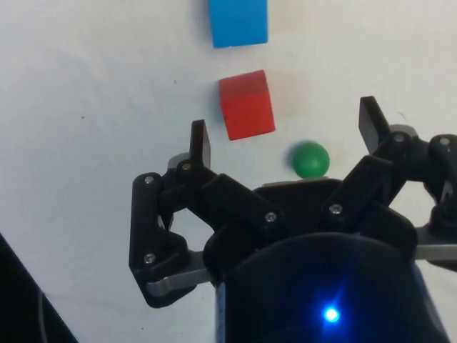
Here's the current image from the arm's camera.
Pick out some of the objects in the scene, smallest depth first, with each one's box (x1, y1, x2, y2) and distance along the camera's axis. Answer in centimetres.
blue cube: [209, 0, 268, 48], 37.6 cm
red cube: [219, 70, 275, 140], 42.6 cm
green ball: [292, 141, 330, 179], 49.0 cm

